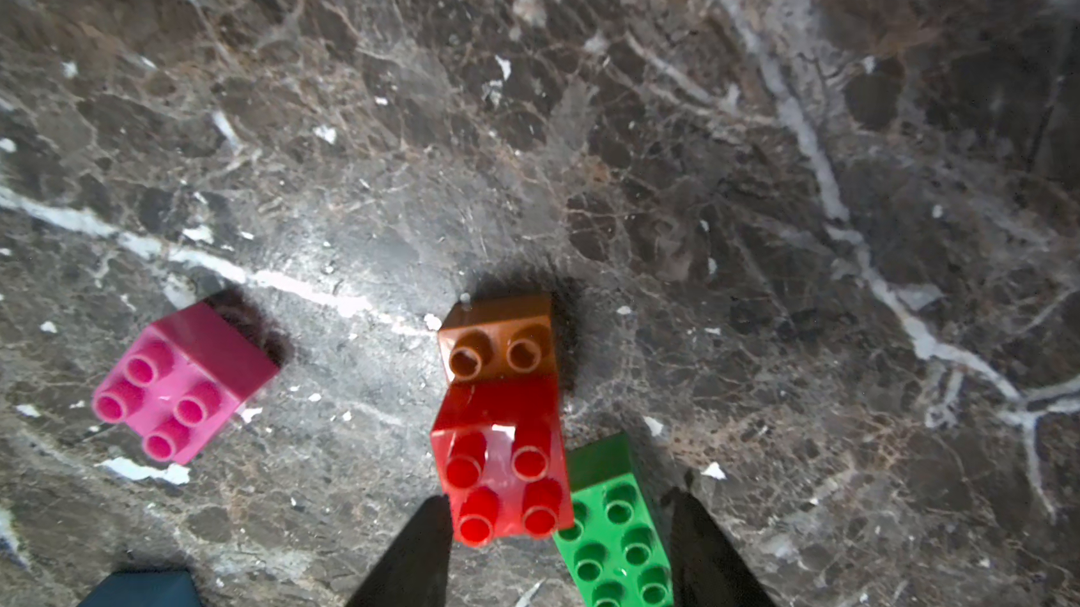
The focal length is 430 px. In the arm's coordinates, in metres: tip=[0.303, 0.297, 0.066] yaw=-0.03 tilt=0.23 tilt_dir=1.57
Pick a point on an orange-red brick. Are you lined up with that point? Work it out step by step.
Orange-red brick: pixel (500, 456)
Spot straight below the gripper: (556, 481)
Error right in the image ~ -0.014 m
Error up in the image ~ 0.006 m
Image right, in the arm's axes = (cos(yaw), sin(yaw)) = (cos(-0.03), sin(-0.03)) = (1.000, -0.030)
Image up, in the arm's axes = (-sin(yaw), cos(yaw)) = (0.030, 1.000)
Move = error right * image right + error up * image up = -0.014 * (1.000, -0.030) + 0.006 * (0.030, 1.000) = (-0.014, 0.006) m
Target = tip + move = (0.303, 0.297) + (-0.014, 0.006) = (0.289, 0.303) m
Length of the move = sqrt((-0.014)**2 + 0.006**2) = 0.015 m
Lined up (within 0.02 m)? 0.015 < 0.02, so yes
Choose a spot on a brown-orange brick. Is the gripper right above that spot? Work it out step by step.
Brown-orange brick: pixel (498, 336)
Spot straight below the gripper: (556, 481)
Error right in the image ~ -0.016 m
Error up in the image ~ 0.028 m
Image right, in the arm's axes = (cos(yaw), sin(yaw)) = (cos(-0.03), sin(-0.03)) = (1.000, -0.030)
Image up, in the arm's axes = (-sin(yaw), cos(yaw)) = (0.030, 1.000)
Move = error right * image right + error up * image up = -0.016 * (1.000, -0.030) + 0.028 * (0.030, 1.000) = (-0.015, 0.028) m
Target = tip + move = (0.303, 0.297) + (-0.015, 0.028) = (0.288, 0.325) m
Length of the move = sqrt((-0.015)**2 + 0.028**2) = 0.032 m
Lined up (within 0.02 m)? 0.032 >= 0.02, so no
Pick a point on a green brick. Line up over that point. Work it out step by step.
Green brick: pixel (616, 547)
Spot straight below the gripper: (556, 481)
Error right in the image ~ 0.019 m
Error up in the image ~ -0.039 m
Image right, in the arm's axes = (cos(yaw), sin(yaw)) = (cos(-0.03), sin(-0.03)) = (1.000, -0.030)
Image up, in the arm's axes = (-sin(yaw), cos(yaw)) = (0.030, 1.000)
Move = error right * image right + error up * image up = 0.019 * (1.000, -0.030) + (-0.039) * (0.030, 1.000) = (0.018, -0.040) m
Target = tip + move = (0.303, 0.297) + (0.018, -0.040) = (0.321, 0.257) m
Length of the move = sqrt(0.018**2 + (-0.040)**2) = 0.044 m
Lined up to begin with (within 0.02 m)? 0.044 >= 0.02, so no
